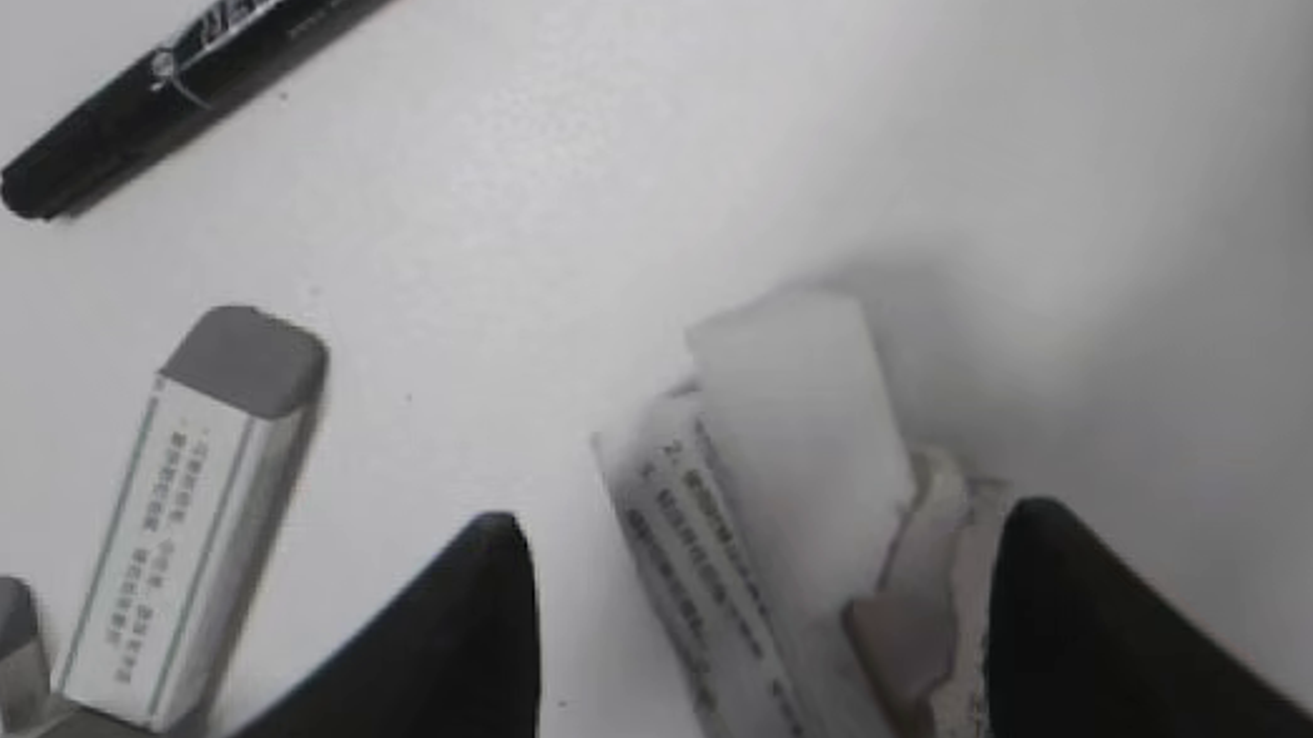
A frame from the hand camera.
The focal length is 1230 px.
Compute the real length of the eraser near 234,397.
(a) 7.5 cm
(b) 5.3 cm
(b)
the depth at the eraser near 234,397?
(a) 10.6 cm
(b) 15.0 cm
(b)
